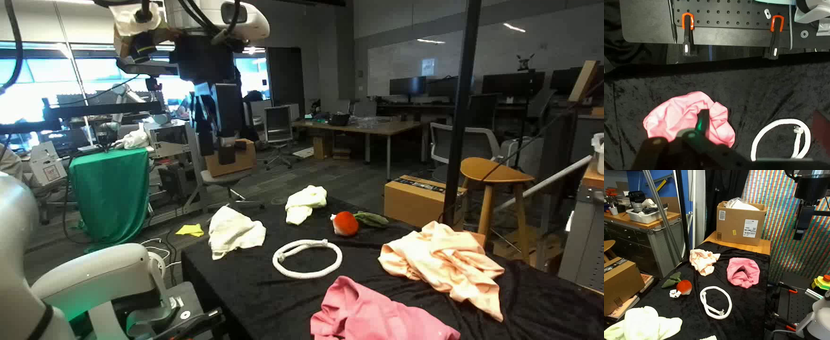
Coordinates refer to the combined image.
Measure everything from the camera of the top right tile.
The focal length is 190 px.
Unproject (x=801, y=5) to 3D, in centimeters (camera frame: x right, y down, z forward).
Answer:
(17.1, -15.9, 38.5)

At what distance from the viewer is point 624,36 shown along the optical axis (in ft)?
1.749

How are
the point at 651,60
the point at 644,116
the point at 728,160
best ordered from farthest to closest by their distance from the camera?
the point at 651,60
the point at 644,116
the point at 728,160

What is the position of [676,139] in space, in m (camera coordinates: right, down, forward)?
(-0.025, 0.034, 0.120)

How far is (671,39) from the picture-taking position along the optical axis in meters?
0.524

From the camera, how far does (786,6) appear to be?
476 millimetres

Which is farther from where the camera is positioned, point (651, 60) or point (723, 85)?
point (651, 60)

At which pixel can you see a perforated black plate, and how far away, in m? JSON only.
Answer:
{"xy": [727, 17], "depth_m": 0.496}

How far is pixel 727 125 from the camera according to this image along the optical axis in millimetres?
543

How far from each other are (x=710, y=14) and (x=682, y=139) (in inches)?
17.28

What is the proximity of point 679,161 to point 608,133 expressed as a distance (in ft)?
1.973

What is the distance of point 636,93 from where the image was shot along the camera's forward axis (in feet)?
1.883

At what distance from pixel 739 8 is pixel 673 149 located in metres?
0.448

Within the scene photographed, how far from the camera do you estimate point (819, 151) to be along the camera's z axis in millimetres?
559

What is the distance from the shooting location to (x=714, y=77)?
21.12 inches

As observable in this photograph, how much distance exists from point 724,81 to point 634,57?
3.850 ft

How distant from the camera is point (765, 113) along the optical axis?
1.796ft

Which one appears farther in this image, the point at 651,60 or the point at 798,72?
the point at 651,60
